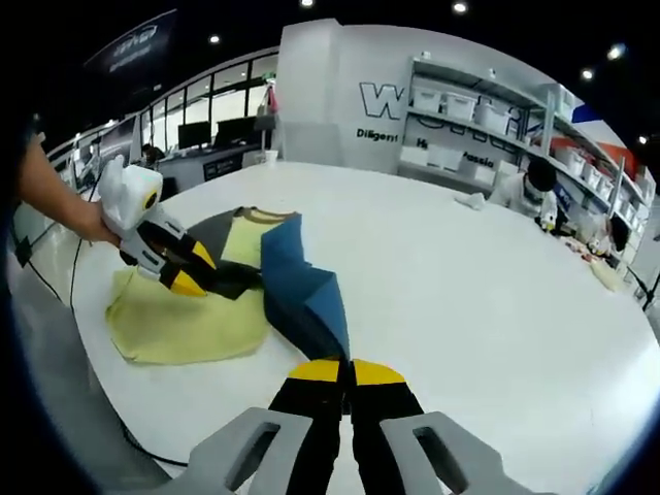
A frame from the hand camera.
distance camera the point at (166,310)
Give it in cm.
That's 22.2 centimeters.
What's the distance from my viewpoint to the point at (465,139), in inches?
Roughly 78.4 inches.
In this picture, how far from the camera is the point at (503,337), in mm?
Roughly 231 millimeters.
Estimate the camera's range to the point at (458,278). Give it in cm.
I'd say 34.2 centimeters.
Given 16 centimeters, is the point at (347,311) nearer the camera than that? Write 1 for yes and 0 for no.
0
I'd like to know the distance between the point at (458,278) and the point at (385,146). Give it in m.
2.456 meters
